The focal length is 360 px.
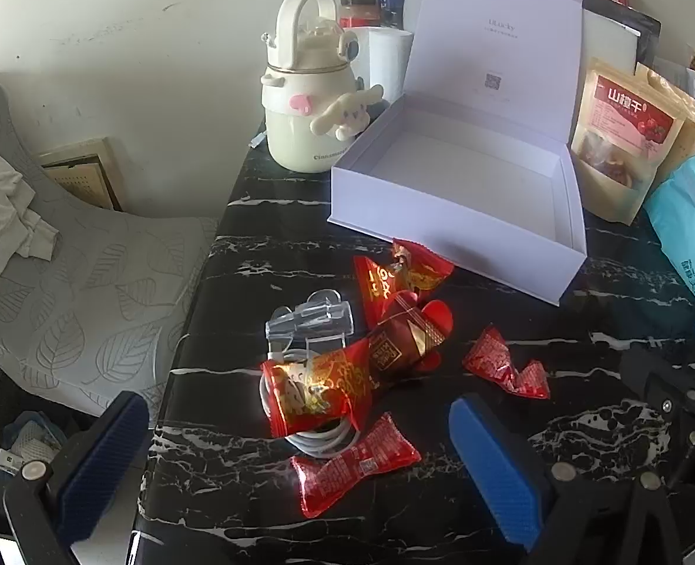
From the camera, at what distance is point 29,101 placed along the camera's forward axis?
1.797 ft

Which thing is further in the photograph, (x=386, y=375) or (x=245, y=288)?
(x=245, y=288)

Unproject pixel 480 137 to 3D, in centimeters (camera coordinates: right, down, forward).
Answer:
(17.7, -18.5, 41.9)

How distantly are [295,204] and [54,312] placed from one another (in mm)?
566

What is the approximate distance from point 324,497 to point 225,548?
6.6 cm

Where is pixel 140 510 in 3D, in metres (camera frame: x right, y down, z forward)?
(-0.123, 0.143, 0.163)

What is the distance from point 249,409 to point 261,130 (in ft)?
1.240

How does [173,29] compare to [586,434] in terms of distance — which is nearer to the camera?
[586,434]

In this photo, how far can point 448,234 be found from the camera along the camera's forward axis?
28.6cm

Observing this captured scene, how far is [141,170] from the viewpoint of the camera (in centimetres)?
74.9

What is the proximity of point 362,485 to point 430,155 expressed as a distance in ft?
1.207

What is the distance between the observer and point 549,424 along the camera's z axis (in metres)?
0.212

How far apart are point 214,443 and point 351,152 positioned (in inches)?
10.36

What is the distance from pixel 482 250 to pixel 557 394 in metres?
0.129

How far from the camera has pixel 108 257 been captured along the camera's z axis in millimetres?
666

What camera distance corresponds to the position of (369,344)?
0.211 metres

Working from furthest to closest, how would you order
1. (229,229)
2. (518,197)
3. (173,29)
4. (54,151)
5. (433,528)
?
(54,151)
(173,29)
(518,197)
(229,229)
(433,528)

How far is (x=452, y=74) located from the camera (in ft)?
1.295

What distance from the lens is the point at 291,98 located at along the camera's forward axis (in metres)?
0.302

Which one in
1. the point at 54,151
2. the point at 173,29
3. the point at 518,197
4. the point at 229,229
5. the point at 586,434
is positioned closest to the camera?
the point at 586,434

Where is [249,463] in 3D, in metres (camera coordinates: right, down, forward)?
(-0.056, 0.109, 0.192)

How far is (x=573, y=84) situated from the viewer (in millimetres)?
343

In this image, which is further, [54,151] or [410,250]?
[54,151]
